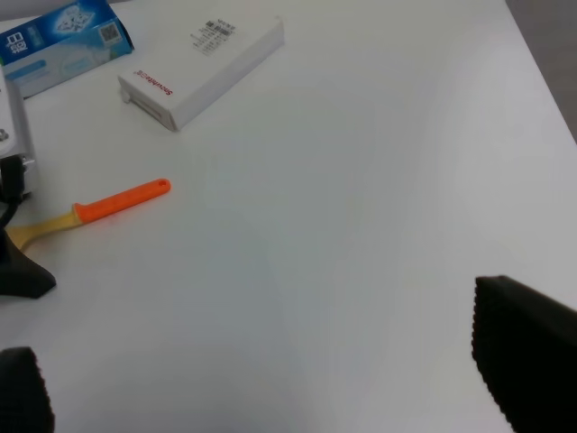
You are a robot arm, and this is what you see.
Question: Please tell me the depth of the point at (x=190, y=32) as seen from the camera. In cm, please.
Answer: 57.5cm.

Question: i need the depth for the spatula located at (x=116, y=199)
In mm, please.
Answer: 464mm.

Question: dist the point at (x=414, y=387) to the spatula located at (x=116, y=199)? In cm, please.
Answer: 28.2cm.

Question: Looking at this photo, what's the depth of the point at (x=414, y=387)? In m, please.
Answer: 0.355m.

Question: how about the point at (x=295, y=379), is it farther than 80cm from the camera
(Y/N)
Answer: N.

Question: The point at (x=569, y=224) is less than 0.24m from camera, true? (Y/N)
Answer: N.

